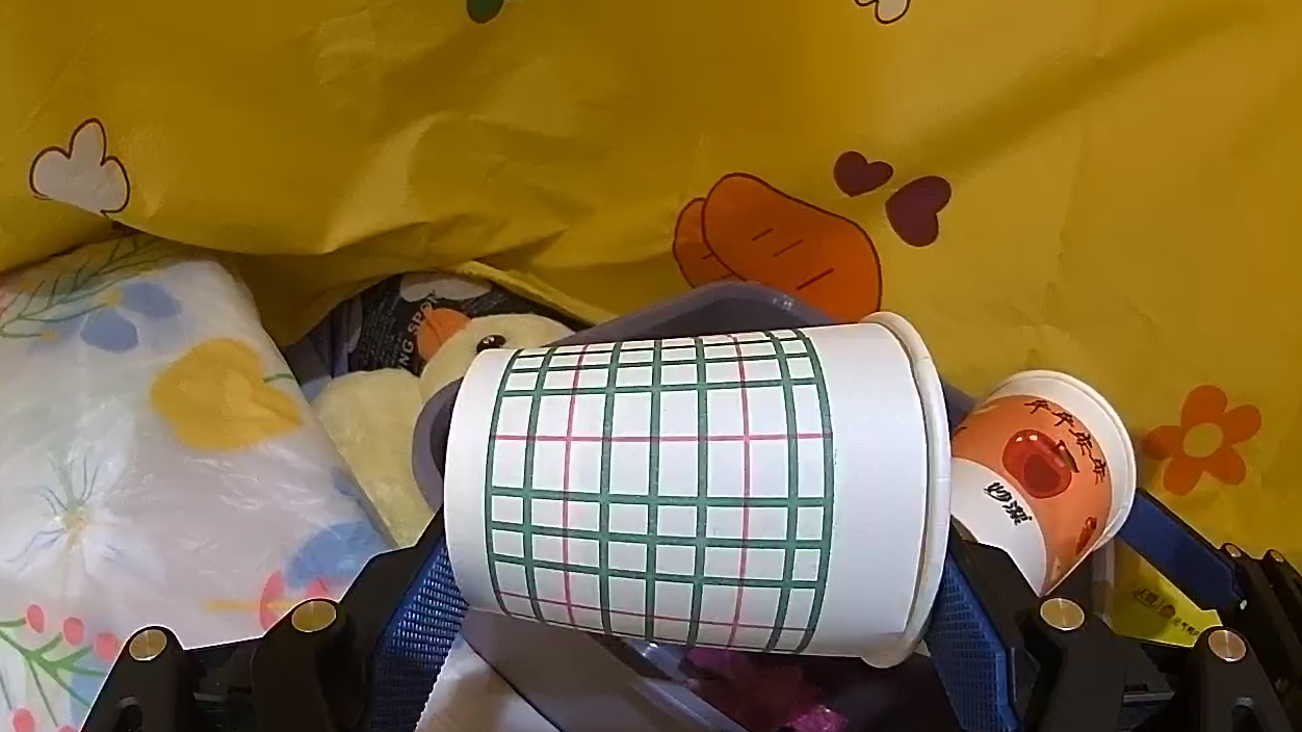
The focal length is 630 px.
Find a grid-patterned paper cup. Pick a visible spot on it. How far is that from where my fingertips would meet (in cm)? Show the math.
Where the fingertips would meet: pixel (686, 493), depth ≈ 13.1 cm
Grid-patterned paper cup: pixel (675, 490), depth ≈ 8.9 cm
Forward = object depth − fingertip depth = 8.9 − 13.1 = -4.2 cm
Right of the fingertips ≈ -0.2 cm
Down from the fingertips ≈ -1.1 cm
Total distance = √(forward² + right² + down²) = √((-4.2)² + (-0.2)² + (-1.1)²) = 4.3 cm
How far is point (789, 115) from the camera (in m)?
0.39
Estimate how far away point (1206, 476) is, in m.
0.31
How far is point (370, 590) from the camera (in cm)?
8.1
